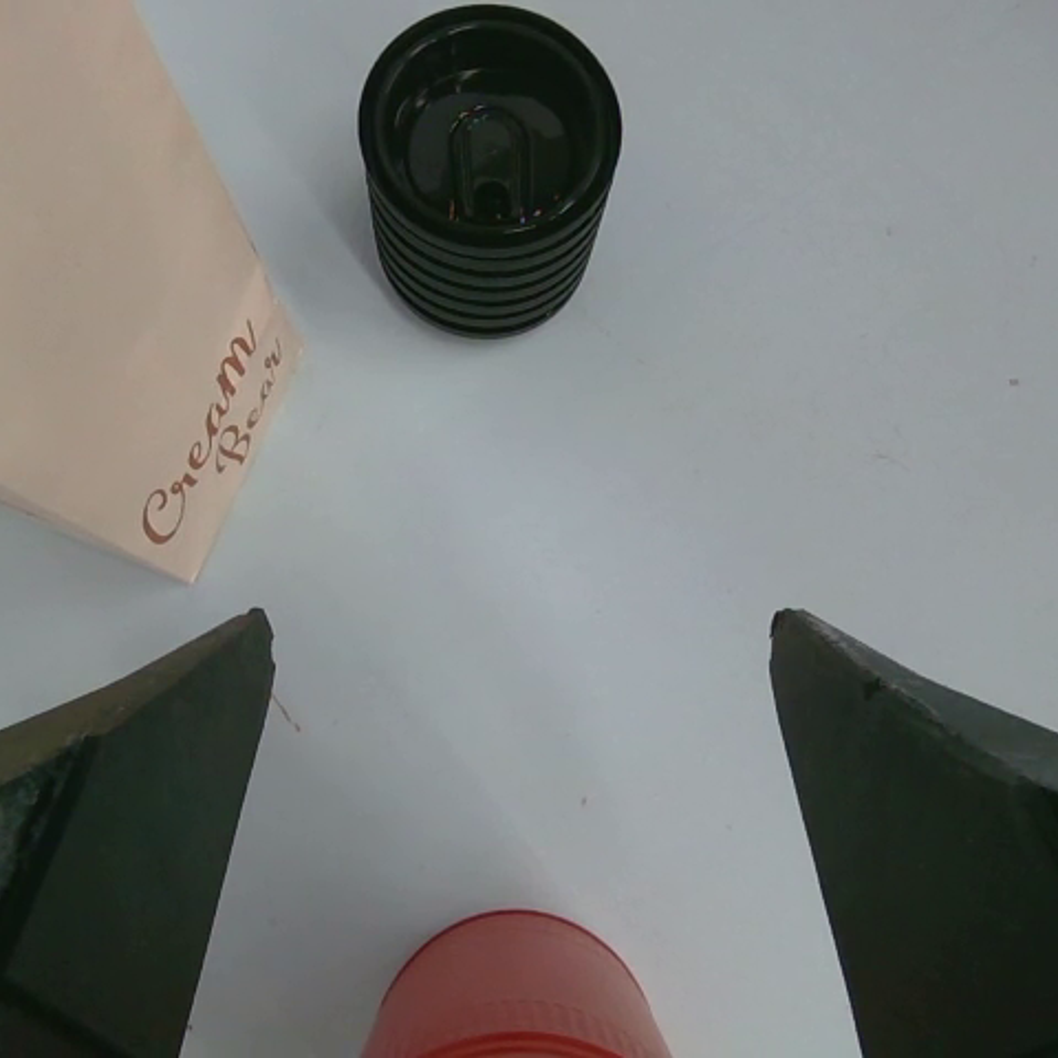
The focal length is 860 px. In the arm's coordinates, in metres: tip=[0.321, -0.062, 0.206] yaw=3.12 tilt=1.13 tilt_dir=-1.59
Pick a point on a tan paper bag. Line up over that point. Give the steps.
Tan paper bag: pixel (51, 329)
Where the gripper would land: (526, 704)
Error right in the picture ≈ -0.115 m
Error up in the picture ≈ 0.082 m
Picture right, in the arm's axes = (cos(yaw), sin(yaw)) = (cos(3.12), sin(3.12)) = (-1.000, 0.022)
Picture up, in the arm's axes = (-sin(yaw), cos(yaw)) = (-0.022, -1.000)
Move = error right * picture right + error up * picture up = -0.115 * (-1.000, 0.022) + 0.082 * (-0.022, -1.000) = (0.113, -0.085) m
New position = tip + move = (0.321, -0.062) + (0.113, -0.085) = (0.434, -0.147) m
Length of the move = sqrt(0.113^2 + (-0.085)^2) = 0.141 m
Lined up before the move (within 0.02 m)? 0.141 >= 0.02, so no
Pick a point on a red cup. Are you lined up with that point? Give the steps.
Red cup: pixel (508, 981)
Where the gripper would land: (526, 704)
Error right in the picture ≈ -0.004 m
Error up in the picture ≈ -0.079 m
Picture right, in the arm's axes = (cos(yaw), sin(yaw)) = (cos(3.12), sin(3.12)) = (-1.000, 0.022)
Picture up, in the arm's axes = (-sin(yaw), cos(yaw)) = (-0.022, -1.000)
Move = error right * picture right + error up * picture up = -0.004 * (-1.000, 0.022) + (-0.079) * (-0.022, -1.000) = (0.006, 0.079) m
New position = tip + move = (0.321, -0.062) + (0.006, 0.079) = (0.327, 0.017) m
Length of the move = sqrt(0.006^2 + 0.079^2) = 0.079 m
Lined up (within 0.02 m)? 0.079 >= 0.02, so no
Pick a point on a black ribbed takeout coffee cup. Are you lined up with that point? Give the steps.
Black ribbed takeout coffee cup: pixel (488, 111)
Where the gripper would land: (526, 704)
Error right in the picture ≈ -0.012 m
Error up in the picture ≈ 0.206 m
Picture right, in the arm's axes = (cos(yaw), sin(yaw)) = (cos(3.12), sin(3.12)) = (-1.000, 0.022)
Picture up, in the arm's axes = (-sin(yaw), cos(yaw)) = (-0.022, -1.000)
Move = error right * picture right + error up * picture up = -0.012 * (-1.000, 0.022) + 0.206 * (-0.022, -1.000) = (0.007, -0.206) m
New position = tip + move = (0.321, -0.062) + (0.007, -0.206) = (0.328, -0.268) m
Length of the move = sqrt(0.007^2 + (-0.206)^2) = 0.206 m
Lined up (within 0.02 m)? 0.206 >= 0.02, so no
